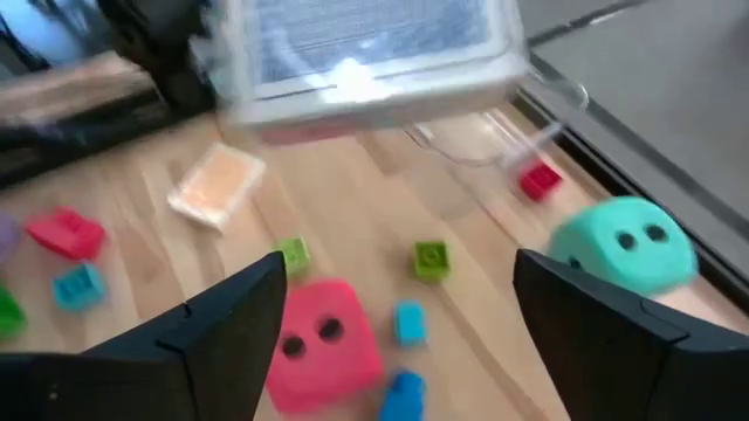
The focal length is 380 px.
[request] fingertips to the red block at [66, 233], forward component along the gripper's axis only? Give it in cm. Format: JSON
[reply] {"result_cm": 23.9}
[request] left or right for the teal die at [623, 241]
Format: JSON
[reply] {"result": "right"}
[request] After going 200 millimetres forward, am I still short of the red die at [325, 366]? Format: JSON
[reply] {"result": false}
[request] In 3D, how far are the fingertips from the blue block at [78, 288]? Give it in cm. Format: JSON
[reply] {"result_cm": 36.6}
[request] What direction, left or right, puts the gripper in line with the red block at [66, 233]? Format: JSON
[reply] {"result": "left"}
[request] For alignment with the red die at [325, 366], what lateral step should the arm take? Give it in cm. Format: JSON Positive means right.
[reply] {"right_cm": -4.2}
